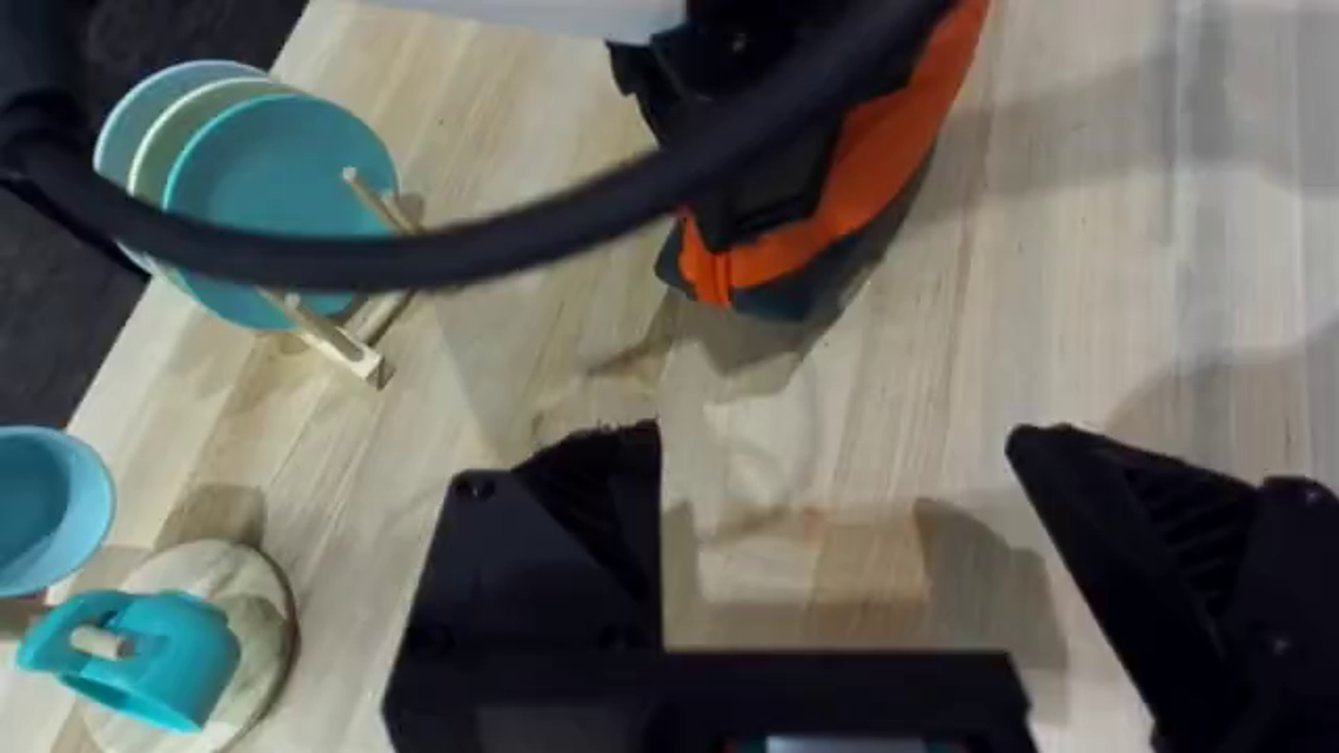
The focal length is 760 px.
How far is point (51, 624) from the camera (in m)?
0.259
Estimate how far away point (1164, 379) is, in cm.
34.2
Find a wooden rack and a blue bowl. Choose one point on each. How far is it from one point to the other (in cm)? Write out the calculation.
Wooden rack: at (331, 339), depth ≈ 36.7 cm
Blue bowl: at (42, 503), depth ≈ 27.8 cm
Offset across the image ≈ 9.3 cm
Depth offset = 36.7 − 27.8 = 8.9 cm
Total distance = √(offset across the image² + depth offset²) = √(9.3² + 8.9²) = 12.9 cm
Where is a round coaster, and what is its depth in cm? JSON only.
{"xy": [258, 624], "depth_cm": 34.7}
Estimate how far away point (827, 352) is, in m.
0.370
